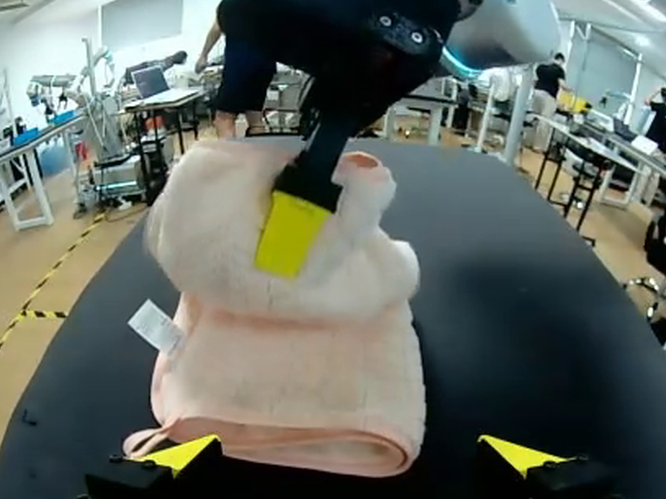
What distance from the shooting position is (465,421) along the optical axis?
207mm

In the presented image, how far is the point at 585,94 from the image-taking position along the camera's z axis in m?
3.036

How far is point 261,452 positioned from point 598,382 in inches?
11.48

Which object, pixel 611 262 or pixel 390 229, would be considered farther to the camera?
pixel 611 262

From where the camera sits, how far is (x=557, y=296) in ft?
1.082

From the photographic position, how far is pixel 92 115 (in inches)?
77.53

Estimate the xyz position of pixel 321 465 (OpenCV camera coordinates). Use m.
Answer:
(-0.007, 0.118, 0.165)

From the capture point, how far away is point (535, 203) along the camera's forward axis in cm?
55.3

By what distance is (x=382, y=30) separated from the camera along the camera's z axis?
4.68 inches

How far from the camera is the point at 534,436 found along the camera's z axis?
0.193m

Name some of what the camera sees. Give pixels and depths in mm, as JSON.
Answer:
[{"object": "white tag", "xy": [154, 324], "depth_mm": 213}]

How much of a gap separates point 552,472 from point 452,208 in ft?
1.498

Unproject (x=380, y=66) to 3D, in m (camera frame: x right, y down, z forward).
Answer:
(0.018, -0.076, 0.127)

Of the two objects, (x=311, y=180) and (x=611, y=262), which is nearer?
(x=311, y=180)

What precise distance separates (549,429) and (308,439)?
0.183 metres

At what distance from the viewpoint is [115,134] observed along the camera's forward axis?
2105 mm

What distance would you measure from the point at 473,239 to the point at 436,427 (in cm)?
27.2

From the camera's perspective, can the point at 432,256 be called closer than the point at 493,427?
No
